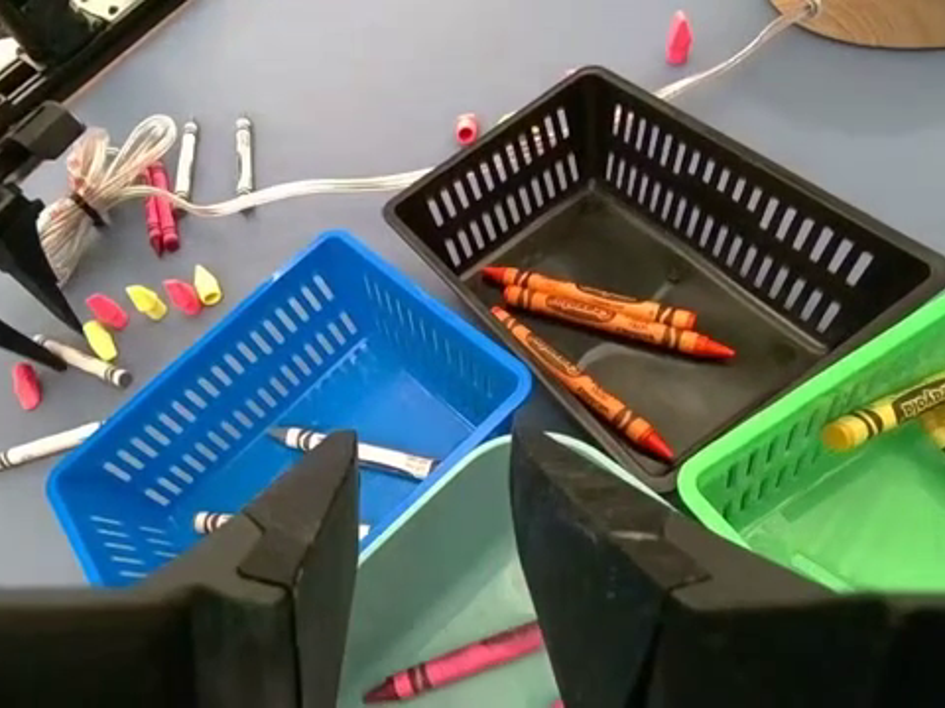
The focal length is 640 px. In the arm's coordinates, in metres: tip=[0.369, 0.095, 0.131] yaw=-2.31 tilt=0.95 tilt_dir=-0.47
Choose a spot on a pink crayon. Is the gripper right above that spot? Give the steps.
Pink crayon: at (497, 649)
Spot straight below the gripper: (549, 596)
Error right in the picture ~ -0.018 m
Error up in the picture ~ -0.016 m
Picture right, in the arm's axes = (cos(yaw), sin(yaw)) = (cos(-2.31), sin(-2.31)) = (-0.674, -0.739)
Picture up, in the arm's axes = (-sin(yaw), cos(yaw)) = (0.739, -0.674)
Move = error right * picture right + error up * picture up = -0.018 * (-0.674, -0.739) + (-0.016) * (0.739, -0.674) = (0.000, 0.024) m
Goal = tip + move = (0.369, 0.095) + (0.000, 0.024) = (0.369, 0.119) m
Distance to move = sqrt(0.000**2 + 0.024**2) = 0.024 m
Lined up (within 0.02 m)? 0.024 >= 0.02, so no
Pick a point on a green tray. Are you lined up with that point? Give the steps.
Green tray: at (869, 518)
Spot straight below the gripper: (549, 596)
Error right in the picture ~ 0.101 m
Error up in the picture ~ 0.018 m
Picture right, in the arm's axes = (cos(yaw), sin(yaw)) = (cos(-2.31), sin(-2.31)) = (-0.674, -0.739)
Picture up, in the arm's axes = (-sin(yaw), cos(yaw)) = (0.739, -0.674)
Move = error right * picture right + error up * picture up = 0.101 * (-0.674, -0.739) + 0.018 * (0.739, -0.674) = (-0.055, -0.087) m
Goal = tip + move = (0.369, 0.095) + (-0.055, -0.087) = (0.314, 0.008) m
Distance to move = sqrt((-0.055)**2 + (-0.087)**2) = 0.103 m
Lined up (within 0.02 m)? 0.103 >= 0.02, so no
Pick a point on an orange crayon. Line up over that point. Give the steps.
Orange crayon: at (646, 441)
Spot straight below the gripper: (549, 596)
Error right in the picture ~ 0.041 m
Error up in the picture ~ 0.051 m
Picture right, in the arm's axes = (cos(yaw), sin(yaw)) = (cos(-2.31), sin(-2.31)) = (-0.674, -0.739)
Picture up, in the arm's axes = (-sin(yaw), cos(yaw)) = (0.739, -0.674)
Move = error right * picture right + error up * picture up = 0.041 * (-0.674, -0.739) + 0.051 * (0.739, -0.674) = (0.010, -0.065) m
Goal = tip + move = (0.369, 0.095) + (0.010, -0.065) = (0.379, 0.030) m
Distance to move = sqrt(0.010**2 + (-0.065)**2) = 0.066 m
Already lined up (within 0.02 m)? 0.066 >= 0.02, so no
